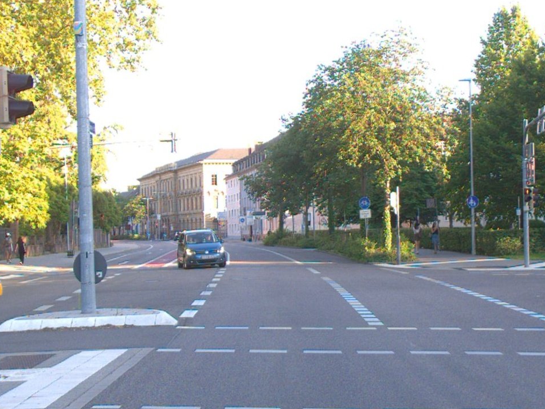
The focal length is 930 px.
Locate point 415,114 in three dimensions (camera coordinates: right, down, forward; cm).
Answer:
(644, -387, 4176)

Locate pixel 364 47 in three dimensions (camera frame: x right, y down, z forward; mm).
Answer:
(5112, -8359, 51764)

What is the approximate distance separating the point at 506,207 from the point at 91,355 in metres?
39.1

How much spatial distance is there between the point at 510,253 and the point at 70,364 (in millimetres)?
36294

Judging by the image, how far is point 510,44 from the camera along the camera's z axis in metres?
54.5

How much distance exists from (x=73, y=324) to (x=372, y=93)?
2732 centimetres

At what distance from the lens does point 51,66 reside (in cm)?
4534

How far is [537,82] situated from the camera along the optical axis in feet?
153

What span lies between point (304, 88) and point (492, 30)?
12.7 metres

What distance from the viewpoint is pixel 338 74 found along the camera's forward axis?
168ft

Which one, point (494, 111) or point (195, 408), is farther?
point (494, 111)

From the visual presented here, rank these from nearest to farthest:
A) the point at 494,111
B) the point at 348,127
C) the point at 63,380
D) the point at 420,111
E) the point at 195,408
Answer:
the point at 195,408
the point at 63,380
the point at 420,111
the point at 348,127
the point at 494,111

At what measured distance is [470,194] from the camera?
4708cm

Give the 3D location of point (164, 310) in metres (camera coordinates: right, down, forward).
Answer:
(-2.19, 2.04, 18.84)

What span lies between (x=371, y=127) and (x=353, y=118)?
166 centimetres

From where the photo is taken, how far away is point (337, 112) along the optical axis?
143ft

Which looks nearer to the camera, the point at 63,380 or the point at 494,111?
the point at 63,380

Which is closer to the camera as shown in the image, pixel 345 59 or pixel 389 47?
pixel 389 47

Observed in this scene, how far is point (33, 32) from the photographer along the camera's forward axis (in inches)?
1500

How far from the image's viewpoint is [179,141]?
4190 centimetres

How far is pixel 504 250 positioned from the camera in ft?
146

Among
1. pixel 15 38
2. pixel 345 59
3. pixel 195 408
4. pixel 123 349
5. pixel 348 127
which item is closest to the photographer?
pixel 195 408

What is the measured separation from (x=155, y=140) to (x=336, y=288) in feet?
63.0
